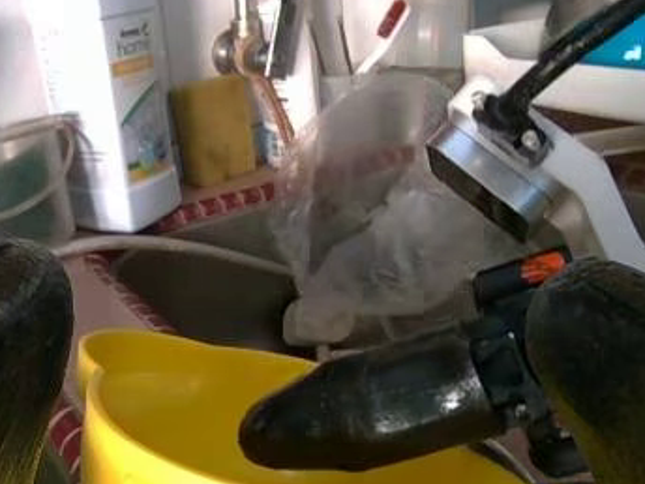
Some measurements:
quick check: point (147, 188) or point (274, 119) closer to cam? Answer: Point (147, 188).
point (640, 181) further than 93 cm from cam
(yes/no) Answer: No.
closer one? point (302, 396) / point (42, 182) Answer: Point (302, 396).
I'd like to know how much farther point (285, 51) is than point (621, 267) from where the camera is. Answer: 52.1 cm.
